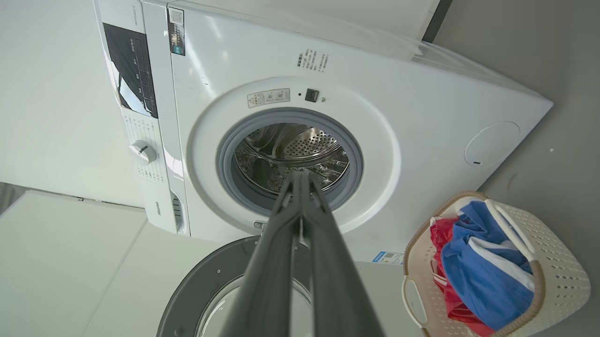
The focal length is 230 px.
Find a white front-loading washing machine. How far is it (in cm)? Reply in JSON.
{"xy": [275, 94], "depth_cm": 42.6}
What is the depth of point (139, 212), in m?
1.506
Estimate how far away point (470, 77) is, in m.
0.390
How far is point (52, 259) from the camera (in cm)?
121.0
